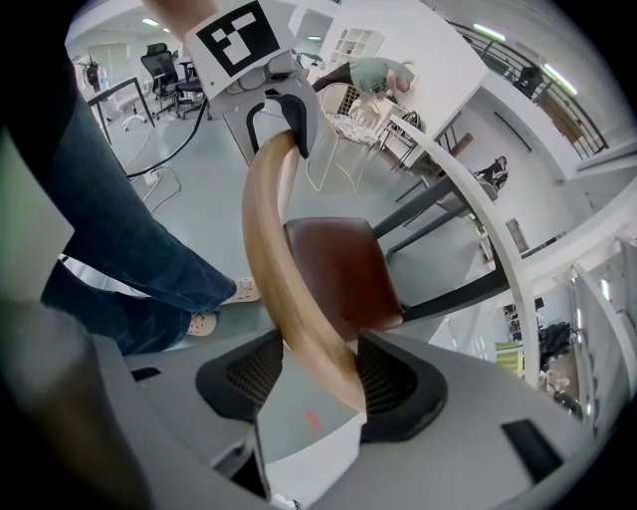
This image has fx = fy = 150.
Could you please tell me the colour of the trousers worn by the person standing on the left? Dark blue
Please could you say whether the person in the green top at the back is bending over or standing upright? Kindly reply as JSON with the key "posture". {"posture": "bending over"}
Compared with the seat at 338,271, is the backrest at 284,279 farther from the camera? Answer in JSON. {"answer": false}
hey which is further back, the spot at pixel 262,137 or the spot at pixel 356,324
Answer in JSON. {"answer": "spot at pixel 262,137"}
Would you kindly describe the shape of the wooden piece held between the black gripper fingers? It is a long, smoothly curved bar.
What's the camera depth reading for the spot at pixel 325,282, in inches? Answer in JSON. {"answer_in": 14}
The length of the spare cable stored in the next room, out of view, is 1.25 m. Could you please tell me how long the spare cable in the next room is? The spare cable in the next room is 1.25 m long.
